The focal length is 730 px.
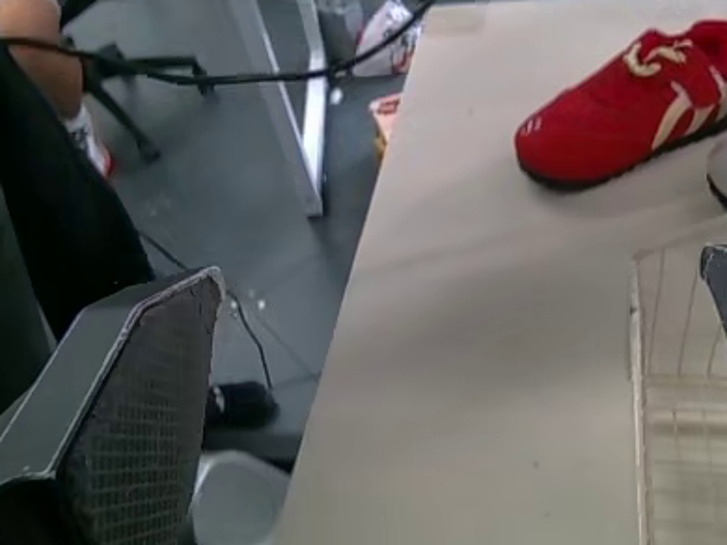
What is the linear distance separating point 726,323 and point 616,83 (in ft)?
1.300

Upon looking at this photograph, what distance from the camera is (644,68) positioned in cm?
44.0

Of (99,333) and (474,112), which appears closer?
(99,333)

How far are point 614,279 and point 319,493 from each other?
0.197 m

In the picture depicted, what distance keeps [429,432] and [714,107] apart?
0.272 meters

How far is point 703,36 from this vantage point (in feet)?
1.467

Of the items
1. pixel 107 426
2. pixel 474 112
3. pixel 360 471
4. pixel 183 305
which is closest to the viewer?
pixel 107 426

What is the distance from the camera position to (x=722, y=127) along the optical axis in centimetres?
46.6

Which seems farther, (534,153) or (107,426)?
(534,153)

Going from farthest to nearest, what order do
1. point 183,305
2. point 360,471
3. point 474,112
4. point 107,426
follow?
1. point 474,112
2. point 360,471
3. point 183,305
4. point 107,426

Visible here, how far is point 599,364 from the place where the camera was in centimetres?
36.3

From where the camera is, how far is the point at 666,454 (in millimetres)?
321

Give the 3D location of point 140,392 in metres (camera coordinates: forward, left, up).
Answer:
(0.077, 0.023, -0.012)

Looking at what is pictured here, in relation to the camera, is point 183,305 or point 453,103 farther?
point 453,103

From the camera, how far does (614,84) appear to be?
45.6cm

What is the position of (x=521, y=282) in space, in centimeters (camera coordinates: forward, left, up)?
(41.5, -9.1, -0.5)

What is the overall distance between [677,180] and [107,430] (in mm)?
445

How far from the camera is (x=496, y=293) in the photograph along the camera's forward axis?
41.2 cm

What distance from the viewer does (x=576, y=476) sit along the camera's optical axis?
323 mm

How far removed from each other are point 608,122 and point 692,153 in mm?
68

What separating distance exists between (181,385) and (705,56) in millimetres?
440

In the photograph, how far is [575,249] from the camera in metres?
0.424

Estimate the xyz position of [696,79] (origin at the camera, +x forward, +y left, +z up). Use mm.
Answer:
(429, -204, 119)
